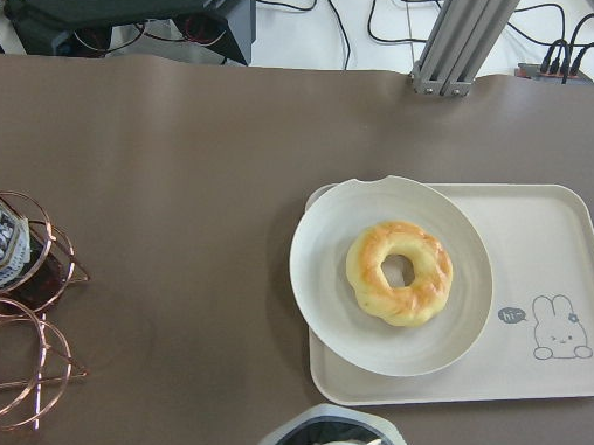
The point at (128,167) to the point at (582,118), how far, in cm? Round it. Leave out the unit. 53
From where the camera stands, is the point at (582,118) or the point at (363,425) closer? point at (363,425)
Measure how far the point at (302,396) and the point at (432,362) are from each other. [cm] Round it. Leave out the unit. 12
